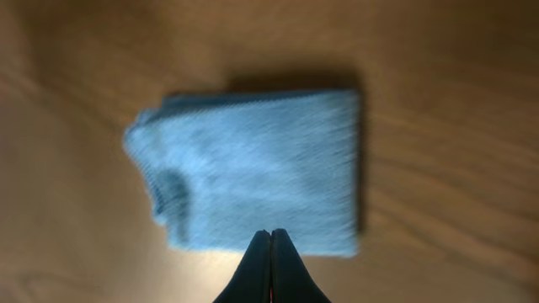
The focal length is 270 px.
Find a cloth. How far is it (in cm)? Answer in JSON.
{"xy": [244, 156], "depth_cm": 18.8}
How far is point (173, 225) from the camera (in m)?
0.219
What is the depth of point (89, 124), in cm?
24.3
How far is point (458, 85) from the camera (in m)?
0.170
